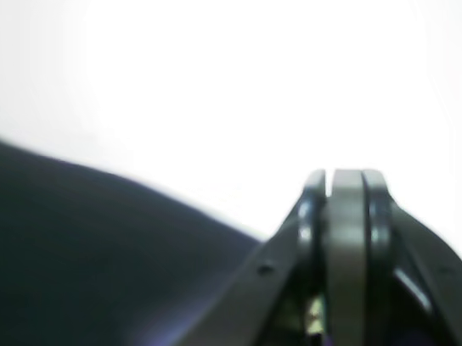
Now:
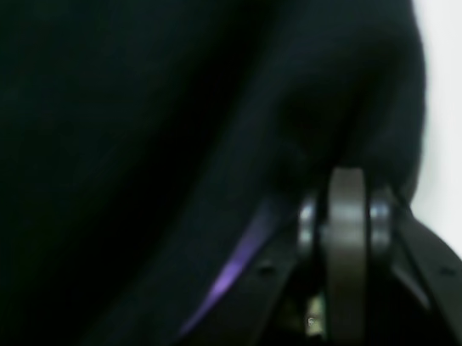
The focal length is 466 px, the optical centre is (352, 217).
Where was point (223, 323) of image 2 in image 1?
on the gripper
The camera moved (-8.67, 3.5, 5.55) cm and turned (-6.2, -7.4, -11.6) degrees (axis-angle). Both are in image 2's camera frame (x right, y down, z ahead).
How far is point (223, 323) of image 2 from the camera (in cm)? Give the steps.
Same point in image 1: it moves with the camera, so can't triangulate
Estimated depth ≈ 6.9 cm
